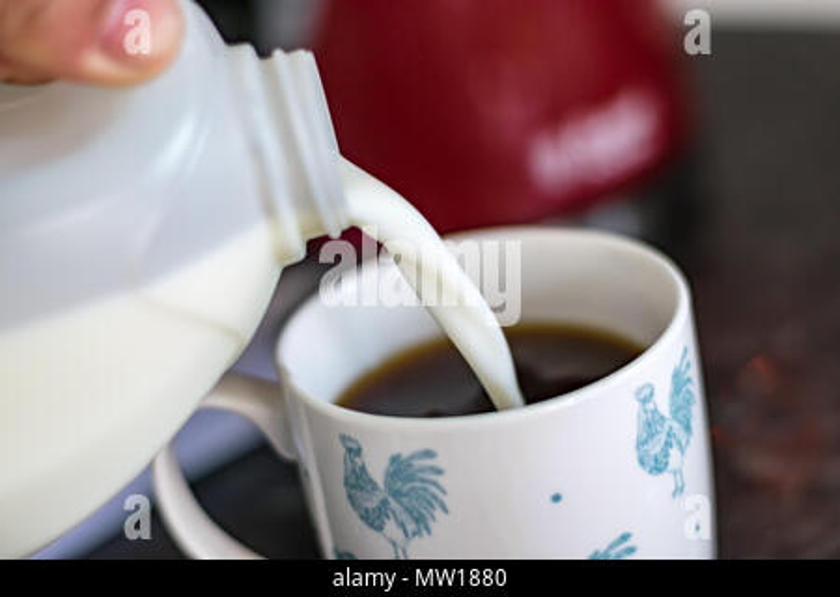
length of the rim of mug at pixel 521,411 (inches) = 3.2
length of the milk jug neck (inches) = 1.5
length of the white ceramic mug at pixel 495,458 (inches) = 4.4
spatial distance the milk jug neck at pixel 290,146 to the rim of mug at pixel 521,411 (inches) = 2.7
